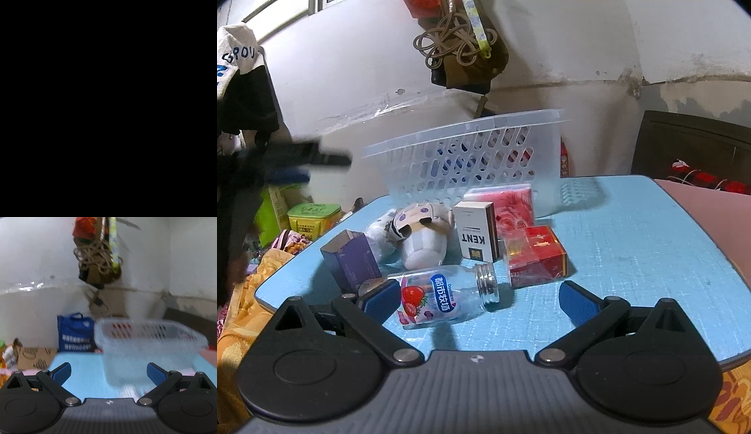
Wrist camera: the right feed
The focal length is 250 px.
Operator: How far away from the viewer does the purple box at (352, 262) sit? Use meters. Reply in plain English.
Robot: The purple box at (352, 262) sits 0.212 meters from the camera.
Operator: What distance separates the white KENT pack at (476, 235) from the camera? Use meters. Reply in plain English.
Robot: The z-distance from the camera to the white KENT pack at (476, 235) is 0.234 meters.
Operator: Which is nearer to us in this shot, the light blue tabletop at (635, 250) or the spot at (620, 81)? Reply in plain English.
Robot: In the comparison between the light blue tabletop at (635, 250) and the spot at (620, 81), the closer to the camera is the light blue tabletop at (635, 250).
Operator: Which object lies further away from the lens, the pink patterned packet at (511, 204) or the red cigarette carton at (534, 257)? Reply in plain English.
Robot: Of the pink patterned packet at (511, 204) and the red cigarette carton at (534, 257), the camera is farther from the pink patterned packet.
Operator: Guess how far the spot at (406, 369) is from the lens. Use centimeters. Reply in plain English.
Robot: The camera sees the spot at (406, 369) at a depth of 5.0 centimeters.
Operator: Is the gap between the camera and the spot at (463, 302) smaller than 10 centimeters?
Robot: No.
